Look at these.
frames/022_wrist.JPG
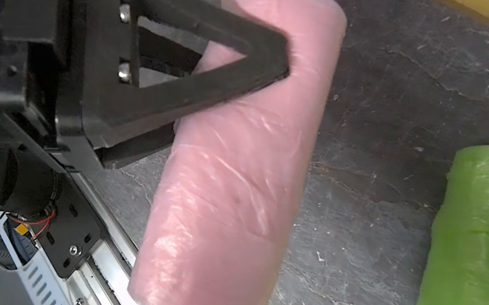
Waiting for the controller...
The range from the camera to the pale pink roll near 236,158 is 147 millimeters.
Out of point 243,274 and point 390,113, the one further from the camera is point 390,113.
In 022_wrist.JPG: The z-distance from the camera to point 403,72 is 329 millimeters.
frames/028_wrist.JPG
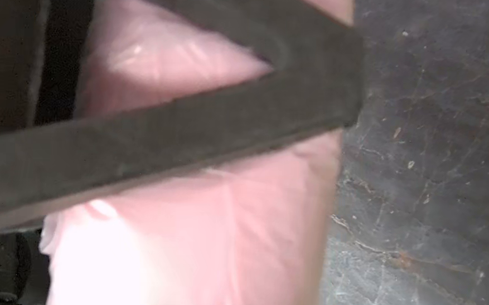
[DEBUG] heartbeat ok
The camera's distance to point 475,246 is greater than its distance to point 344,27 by 172 millimeters.
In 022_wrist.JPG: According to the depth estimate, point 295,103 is 158 millimeters from the camera.
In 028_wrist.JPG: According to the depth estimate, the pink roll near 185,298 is 64 millimeters from the camera.
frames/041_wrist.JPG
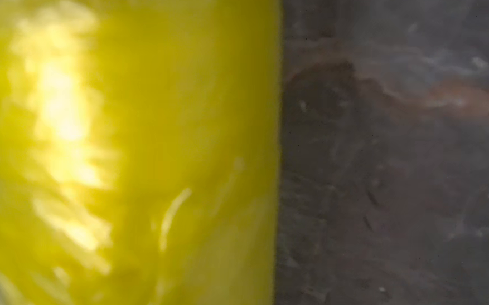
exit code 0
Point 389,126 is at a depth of 85 millimeters.
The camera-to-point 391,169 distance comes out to 89 millimeters.
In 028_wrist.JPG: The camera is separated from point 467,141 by 259 millimeters.
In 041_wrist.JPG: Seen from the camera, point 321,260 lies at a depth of 98 millimeters.
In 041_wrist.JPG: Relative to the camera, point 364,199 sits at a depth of 92 millimeters.
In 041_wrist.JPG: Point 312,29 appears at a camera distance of 78 millimeters.
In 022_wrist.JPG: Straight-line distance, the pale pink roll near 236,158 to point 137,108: 43 millimeters.
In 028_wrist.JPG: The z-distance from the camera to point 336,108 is 67 millimeters.
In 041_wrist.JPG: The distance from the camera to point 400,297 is 101 millimeters.
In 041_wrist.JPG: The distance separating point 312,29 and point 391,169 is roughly 33 millimeters.
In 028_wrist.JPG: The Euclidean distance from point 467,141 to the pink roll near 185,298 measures 242 millimeters.
